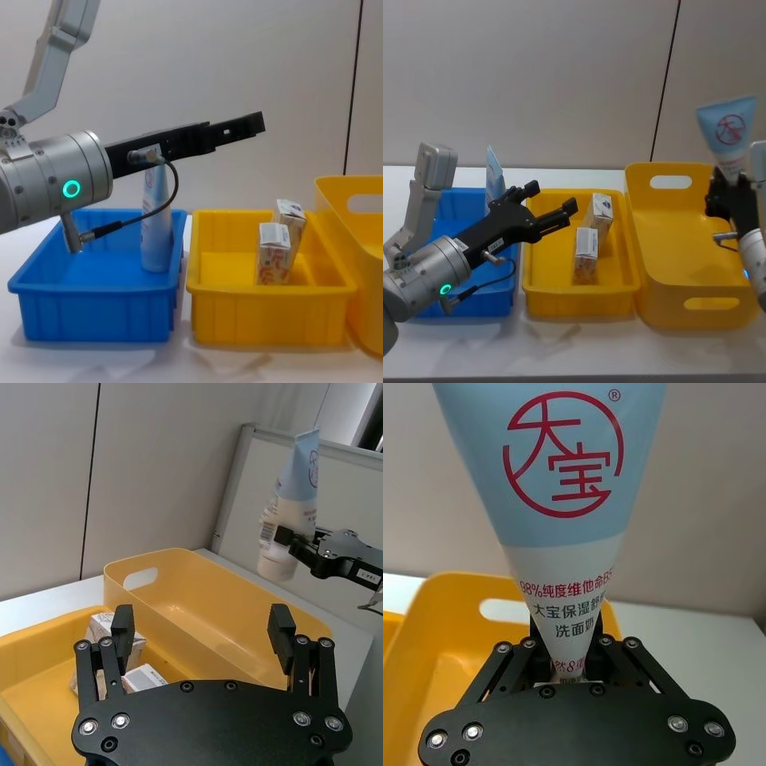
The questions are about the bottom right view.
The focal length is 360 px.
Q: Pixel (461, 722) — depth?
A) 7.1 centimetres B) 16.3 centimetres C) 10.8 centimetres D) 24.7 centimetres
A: C)
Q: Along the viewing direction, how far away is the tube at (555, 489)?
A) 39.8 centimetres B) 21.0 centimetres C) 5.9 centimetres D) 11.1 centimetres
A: D)
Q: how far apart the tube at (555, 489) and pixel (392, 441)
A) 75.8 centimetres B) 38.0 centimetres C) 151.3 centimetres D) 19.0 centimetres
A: B)
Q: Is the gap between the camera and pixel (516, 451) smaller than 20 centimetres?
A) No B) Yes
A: B)
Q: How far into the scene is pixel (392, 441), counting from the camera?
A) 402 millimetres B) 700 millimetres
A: A)
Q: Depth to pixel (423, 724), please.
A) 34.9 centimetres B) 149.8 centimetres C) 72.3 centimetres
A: A)
